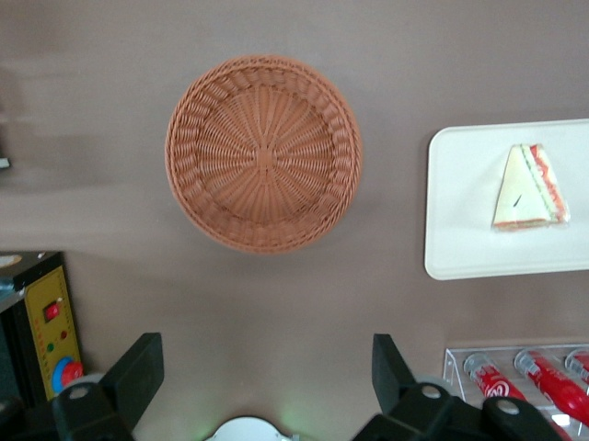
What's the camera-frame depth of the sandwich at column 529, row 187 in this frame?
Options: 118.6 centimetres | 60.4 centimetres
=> 60.4 centimetres
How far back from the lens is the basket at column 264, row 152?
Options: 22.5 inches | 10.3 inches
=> 22.5 inches
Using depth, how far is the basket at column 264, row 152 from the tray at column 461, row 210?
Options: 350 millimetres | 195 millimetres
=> 350 millimetres
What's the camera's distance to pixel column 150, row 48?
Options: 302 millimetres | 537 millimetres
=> 537 millimetres
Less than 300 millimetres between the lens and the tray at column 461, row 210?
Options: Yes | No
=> No
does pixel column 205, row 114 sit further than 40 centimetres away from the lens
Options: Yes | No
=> Yes
